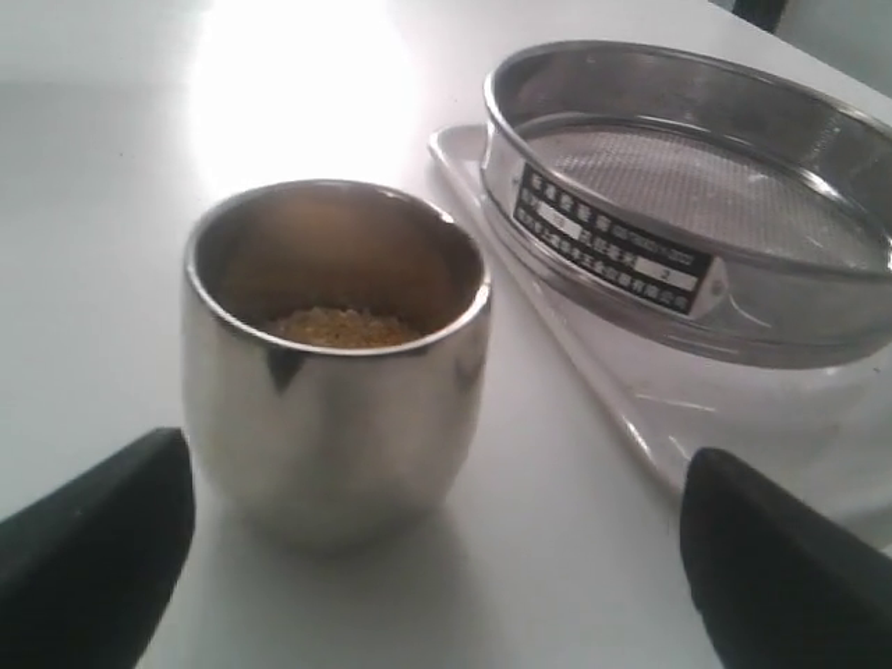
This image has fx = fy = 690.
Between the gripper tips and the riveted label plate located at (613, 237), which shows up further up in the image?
The riveted label plate located at (613, 237).
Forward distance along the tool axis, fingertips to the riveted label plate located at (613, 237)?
13.4cm.
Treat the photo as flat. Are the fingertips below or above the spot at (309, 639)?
Above.
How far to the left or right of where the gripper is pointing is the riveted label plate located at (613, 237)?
6.2cm right.
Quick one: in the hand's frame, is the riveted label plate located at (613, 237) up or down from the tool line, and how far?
0.9cm up.
